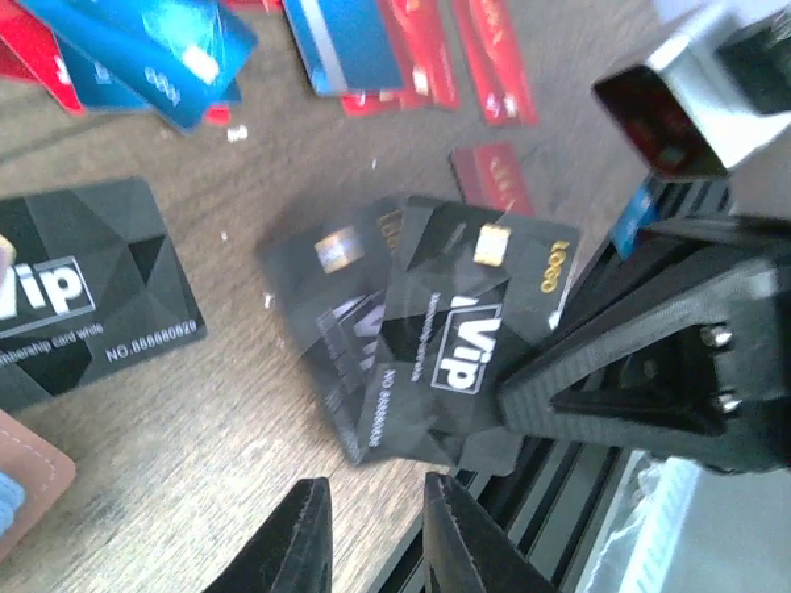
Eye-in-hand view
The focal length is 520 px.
> Cutting away the image from the top down, is the black VIP card at column 96, row 299 gone before the blue card at column 341, row 36?
1) yes
2) no
2
> For the black VIP card at column 96, row 299 to come late in a sideways sweep across the picture, which side should the sweep start on, left or right?
1) right
2) left
1
> Which direction, right or left, would the red VIP card at column 496, row 66 need to go to end up on the other side of the black VIP card at column 96, row 299 as seen by the camera?
1) left
2) right
1
> If a robot used the red VIP card at column 496, row 66's position as its estimate of where the blue card at column 341, row 36 is, which way would that estimate be off in the image, left or right?
1) left
2) right
2
> If the image were displayed upside down on a monitor, which of the black VIP card at column 96, row 299 or the blue card at column 341, row 36 would a viewer see further down the screen?
1) the blue card
2) the black VIP card
1
